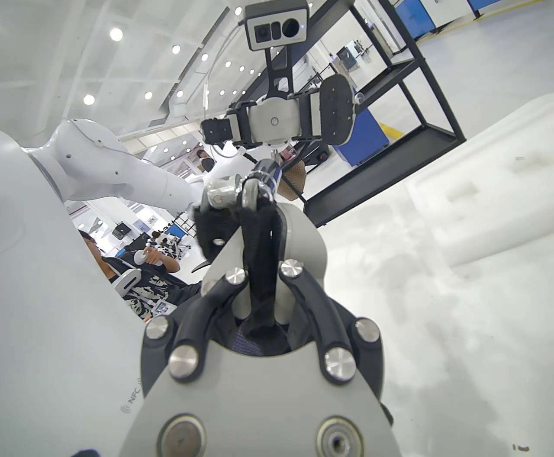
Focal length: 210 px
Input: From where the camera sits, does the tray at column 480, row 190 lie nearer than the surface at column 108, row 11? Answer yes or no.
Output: Yes.
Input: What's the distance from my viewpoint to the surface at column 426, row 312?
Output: 26.6 cm.
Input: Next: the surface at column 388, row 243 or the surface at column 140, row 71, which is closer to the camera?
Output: The surface at column 388, row 243.
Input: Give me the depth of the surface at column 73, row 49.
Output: 310.1 cm.
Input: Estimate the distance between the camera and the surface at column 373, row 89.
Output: 87.8 cm.
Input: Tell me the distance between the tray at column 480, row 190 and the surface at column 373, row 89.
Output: 80.0 cm.
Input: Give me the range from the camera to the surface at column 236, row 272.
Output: 8.9 cm.
